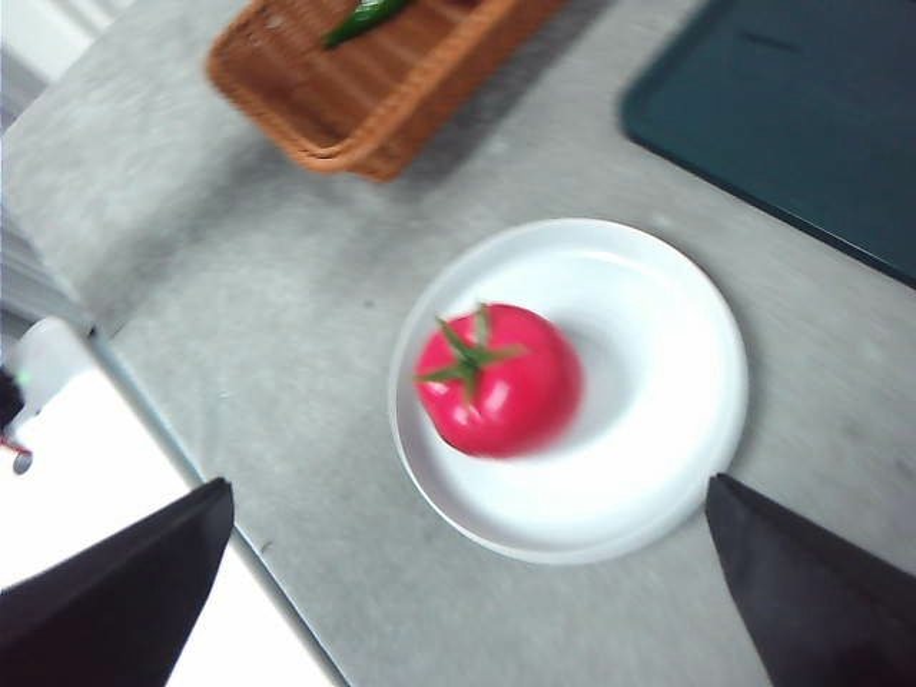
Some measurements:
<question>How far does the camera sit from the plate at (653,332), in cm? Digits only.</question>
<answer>34.1</answer>
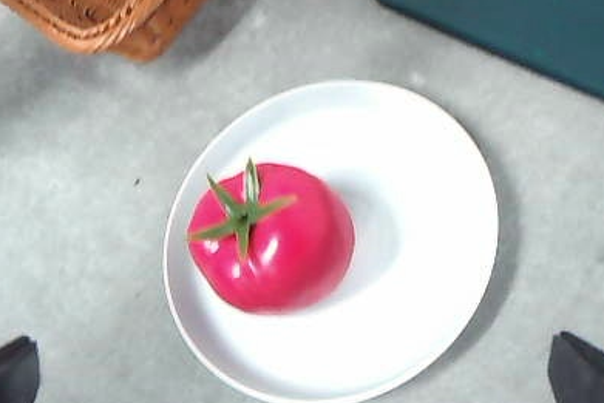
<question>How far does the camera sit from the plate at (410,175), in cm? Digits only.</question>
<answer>38.6</answer>
